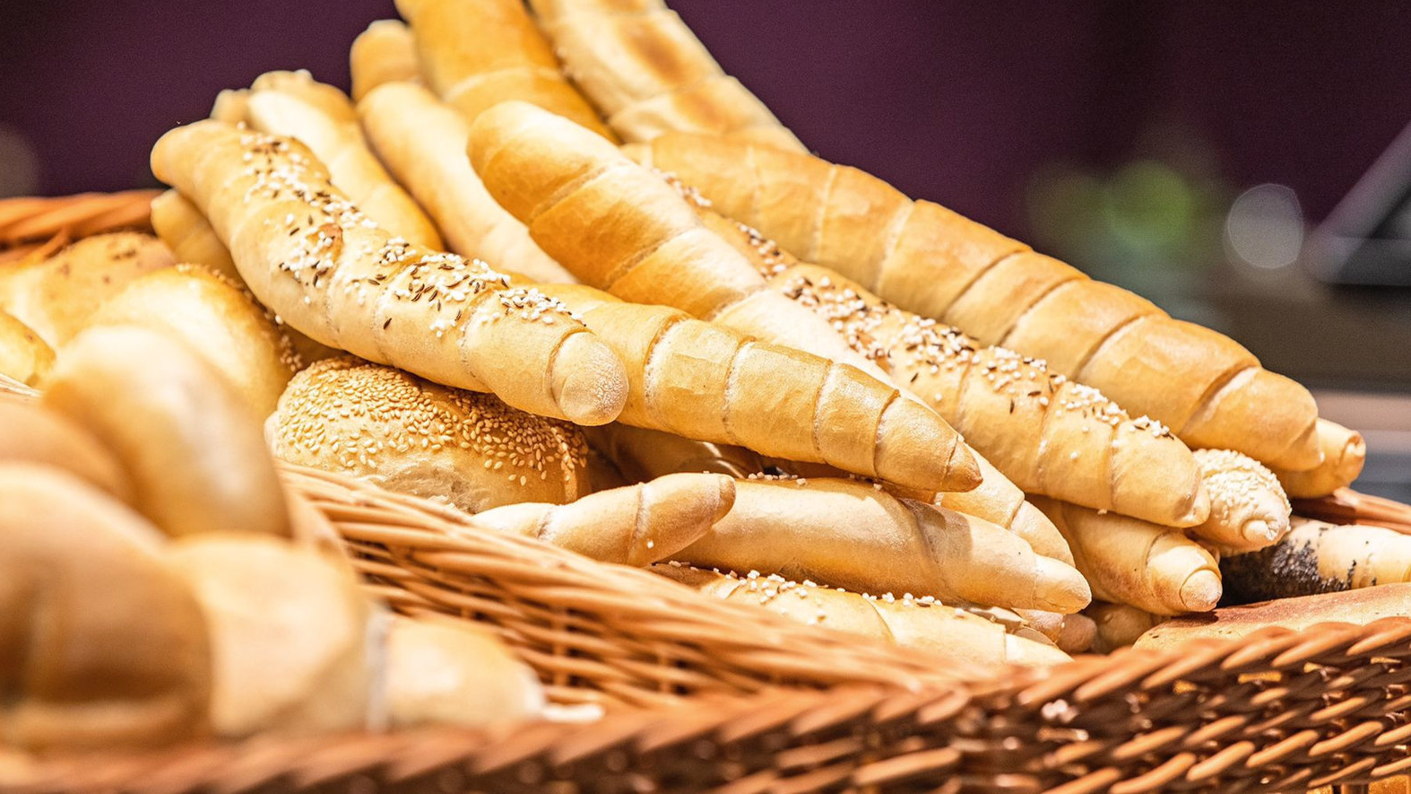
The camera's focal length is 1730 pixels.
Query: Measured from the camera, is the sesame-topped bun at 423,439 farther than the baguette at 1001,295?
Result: no
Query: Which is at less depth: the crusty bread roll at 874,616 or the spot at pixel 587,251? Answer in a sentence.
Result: For the crusty bread roll at 874,616 versus the spot at pixel 587,251, closer to the camera is the crusty bread roll at 874,616.
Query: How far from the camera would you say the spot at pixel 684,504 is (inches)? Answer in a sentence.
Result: The camera is separated from the spot at pixel 684,504 by 15.4 in.
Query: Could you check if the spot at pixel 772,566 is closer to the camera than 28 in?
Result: yes
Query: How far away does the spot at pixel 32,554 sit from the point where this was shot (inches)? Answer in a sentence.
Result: The z-distance from the camera to the spot at pixel 32,554 is 9.9 in.
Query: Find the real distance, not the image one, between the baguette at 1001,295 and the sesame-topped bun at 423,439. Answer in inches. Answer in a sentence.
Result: Measured point to point, the baguette at 1001,295 and the sesame-topped bun at 423,439 are 7.0 in apart.
